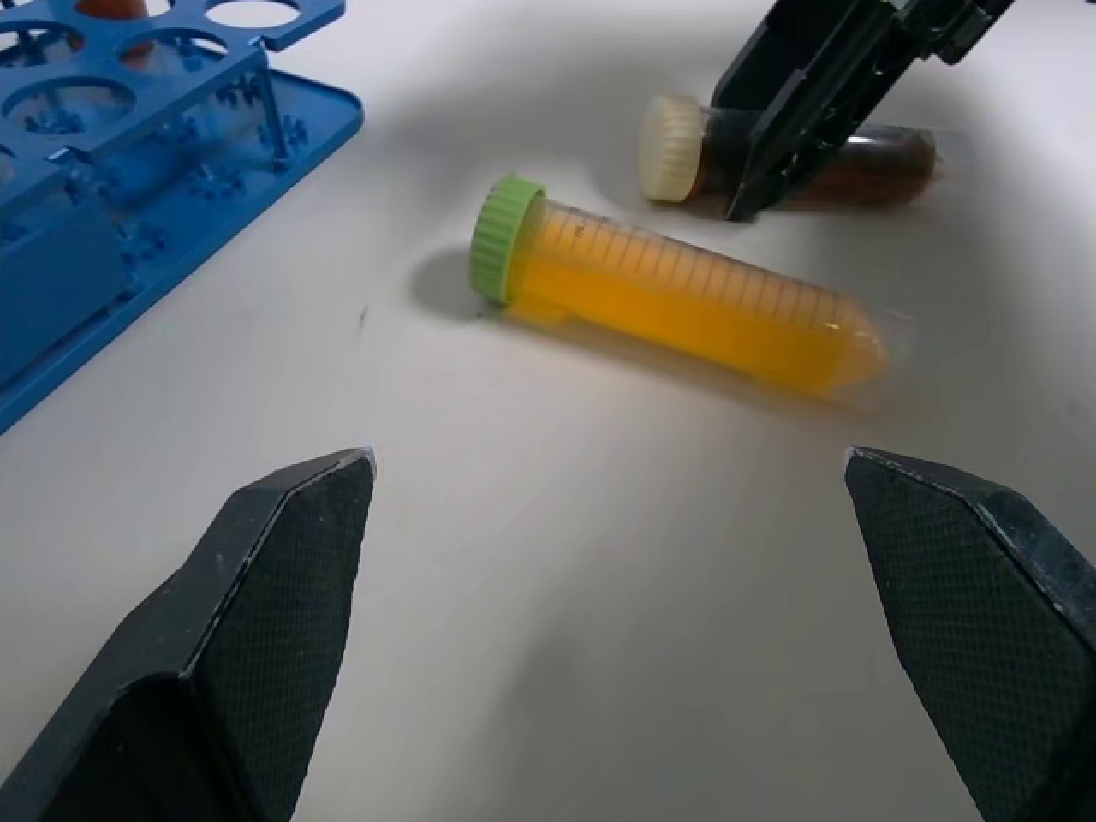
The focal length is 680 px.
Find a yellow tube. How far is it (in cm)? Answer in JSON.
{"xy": [553, 261], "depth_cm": 18.1}
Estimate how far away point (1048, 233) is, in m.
0.241
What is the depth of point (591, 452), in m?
0.164
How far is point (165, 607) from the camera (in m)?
0.060
